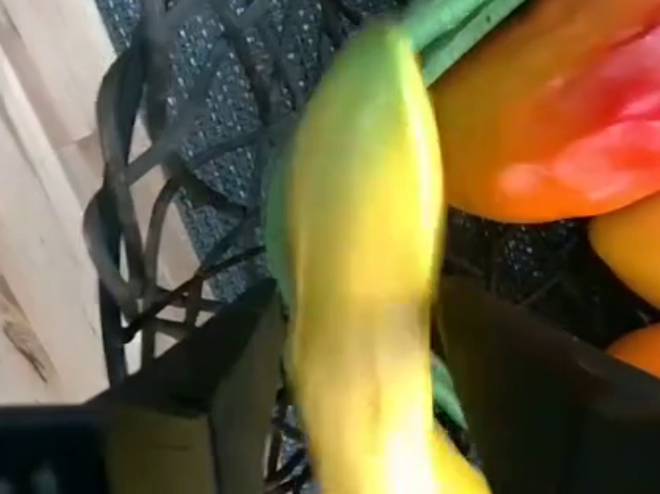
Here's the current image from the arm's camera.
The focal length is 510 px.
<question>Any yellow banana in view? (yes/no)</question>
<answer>yes</answer>
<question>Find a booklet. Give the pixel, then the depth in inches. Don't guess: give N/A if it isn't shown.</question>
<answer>N/A</answer>
